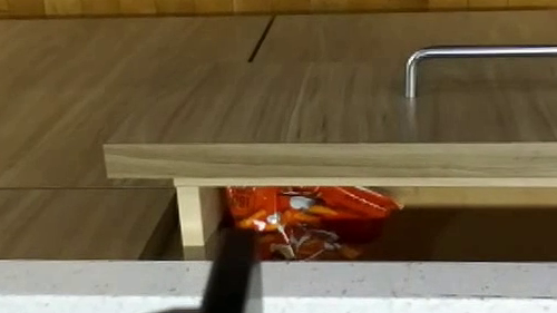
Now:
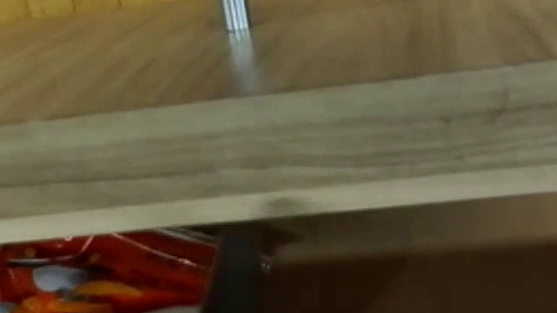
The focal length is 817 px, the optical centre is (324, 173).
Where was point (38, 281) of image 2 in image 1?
[291, 203]
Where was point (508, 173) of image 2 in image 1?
[534, 180]
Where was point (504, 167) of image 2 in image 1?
[533, 178]
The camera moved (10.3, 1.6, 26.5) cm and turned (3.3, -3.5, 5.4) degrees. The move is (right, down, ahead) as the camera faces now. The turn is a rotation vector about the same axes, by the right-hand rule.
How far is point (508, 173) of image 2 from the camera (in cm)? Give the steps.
Match in image 1: (534, 180)
Lens distortion: small
Corrected for the turn = (534, 180) rotated by (-3.3, 3.5, -5.4) degrees = (590, 205)
Parallax in x = 590 - 508 = 82 px
Pixels from centre = 590 - 324 = 266 px
Depth = (focal length * move right - pixels from centre * move ahead) / parallax = (817 * 10.3 - 266 * 26.5) / 82 = (8415.1 - 7049) / 82 = 1366.1 / 82 = 16.7 cm
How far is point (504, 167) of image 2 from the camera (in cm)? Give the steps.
Match in image 1: (533, 178)
Lens distortion: small
Corrected for the turn = (533, 178) rotated by (-3.3, 3.5, -5.4) degrees = (589, 203)
Parallax in x = 589 - 504 = 85 px
Pixels from centre = 589 - 324 = 265 px
Depth = (focal length * move right - pixels from centre * move ahead) / parallax = (817 * 10.3 - 265 * 26.5) / 85 = (8415.1 - 7022.5) / 85 = 1392.6 / 85 = 16.4 cm
